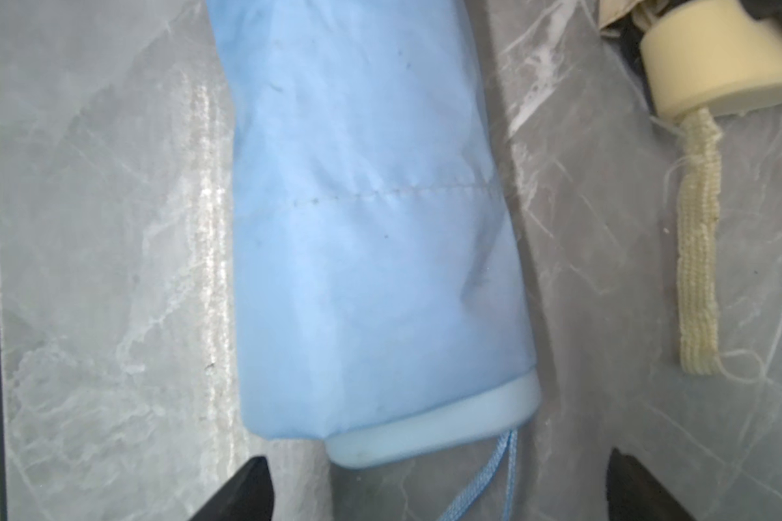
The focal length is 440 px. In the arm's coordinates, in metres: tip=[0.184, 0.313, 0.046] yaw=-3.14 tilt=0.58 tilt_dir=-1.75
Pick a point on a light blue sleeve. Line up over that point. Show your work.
Light blue sleeve: pixel (379, 293)
Where the gripper would land: (433, 431)
Gap right in the picture ≈ -0.015 m
Gap up in the picture ≈ 0.039 m
Picture right, in the arm's axes = (cos(yaw), sin(yaw)) = (cos(-3.14), sin(-3.14)) = (-1.000, -0.002)
Picture up, in the arm's axes = (-sin(yaw), cos(yaw)) = (0.002, -1.000)
Move = gap right × picture right + gap up × picture up = -0.015 × (-1.000, -0.002) + 0.039 × (0.002, -1.000) = (0.015, -0.039) m
Goal = tip + move = (0.184, 0.313) + (0.015, -0.039) = (0.199, 0.274) m
Length of the move = √(0.015² + (-0.039)²) = 0.042 m
Already lined up (within 0.02 m)? 0.042 ≥ 0.02, so no
